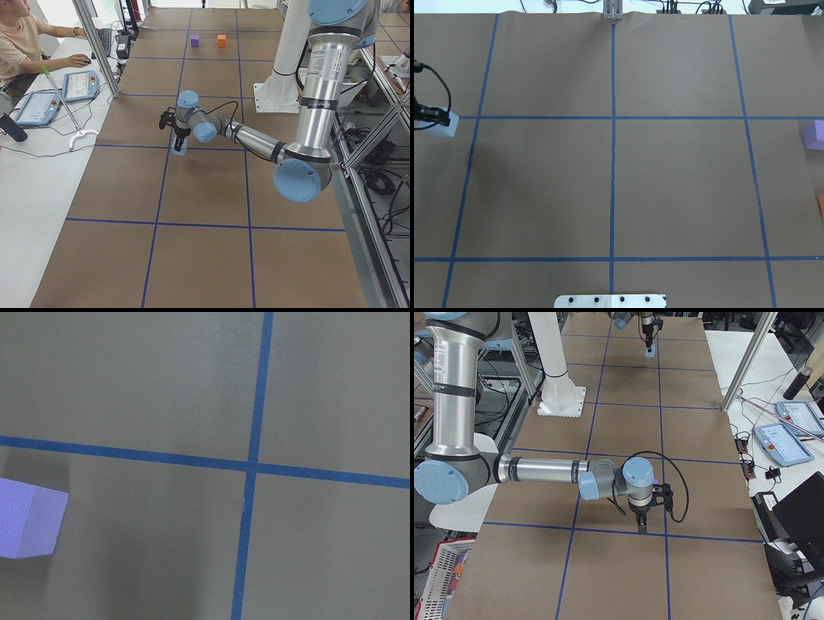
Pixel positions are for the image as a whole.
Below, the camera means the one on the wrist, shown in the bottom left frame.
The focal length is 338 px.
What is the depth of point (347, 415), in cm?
34.7
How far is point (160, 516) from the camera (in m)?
0.336
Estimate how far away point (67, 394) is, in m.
0.346
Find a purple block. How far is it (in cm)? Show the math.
Location: (24, 525)
Opposite edges: (15, 558), (33, 485)
Size in pixels = √((33 - 15)² + (558 - 485)²) = 75 px
True size ≈ 6.1 cm
Depth = focal length × true size / size in pixels = 338 × 6.1 / 75 = 27.5 cm
